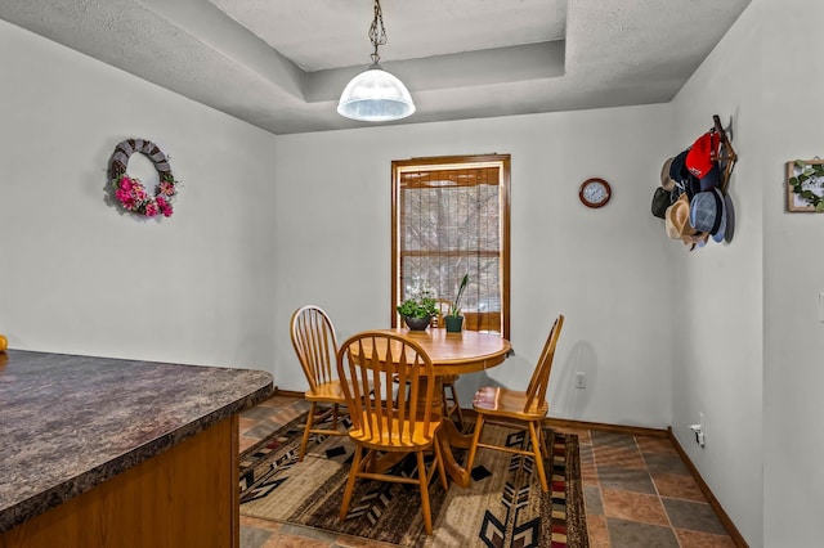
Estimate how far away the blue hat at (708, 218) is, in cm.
224.6
